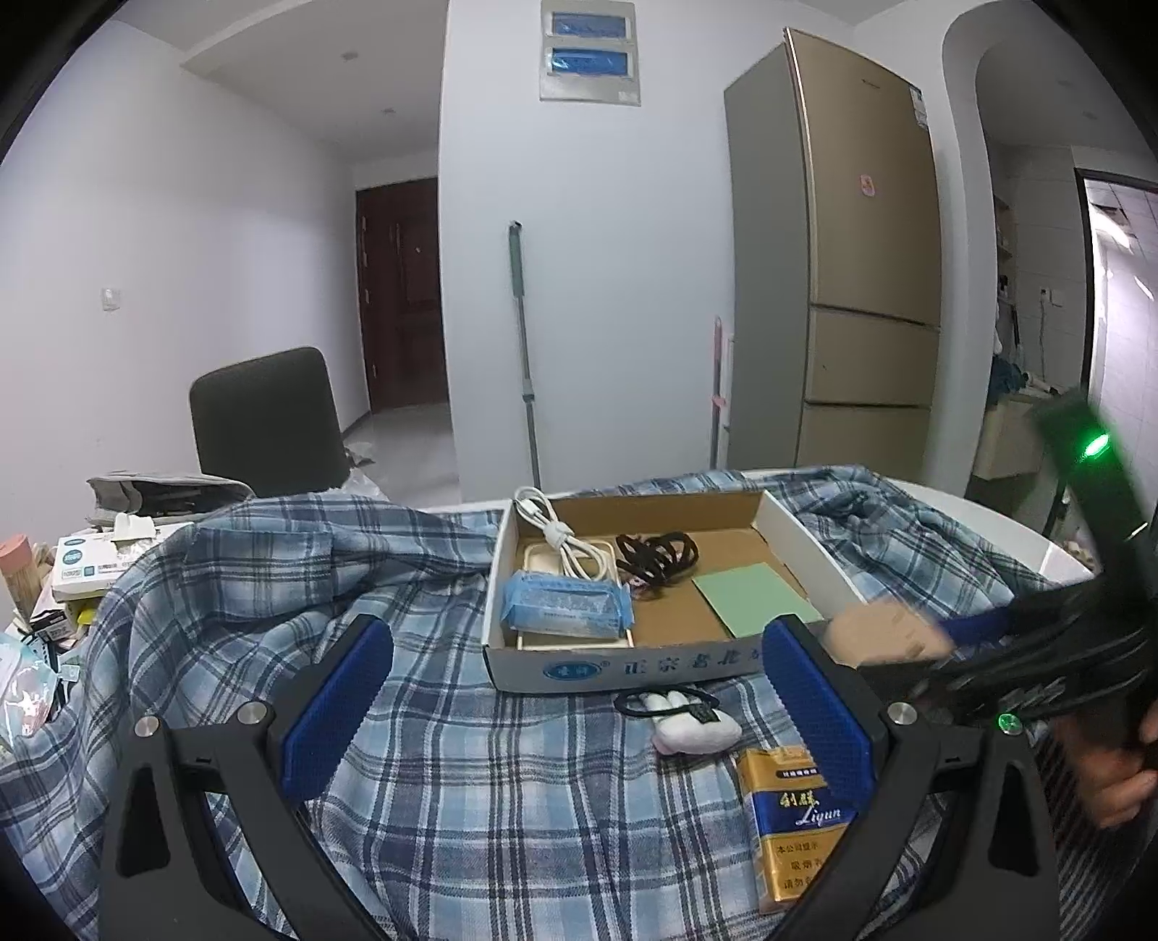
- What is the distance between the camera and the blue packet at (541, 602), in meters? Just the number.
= 0.267
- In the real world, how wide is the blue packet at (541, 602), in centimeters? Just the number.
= 3.7
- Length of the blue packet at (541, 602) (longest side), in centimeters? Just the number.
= 8.3
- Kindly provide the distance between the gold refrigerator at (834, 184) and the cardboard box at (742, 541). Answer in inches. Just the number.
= 39.3
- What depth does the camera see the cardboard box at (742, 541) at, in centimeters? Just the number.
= 39.3
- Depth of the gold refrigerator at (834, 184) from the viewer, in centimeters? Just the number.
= 76.6
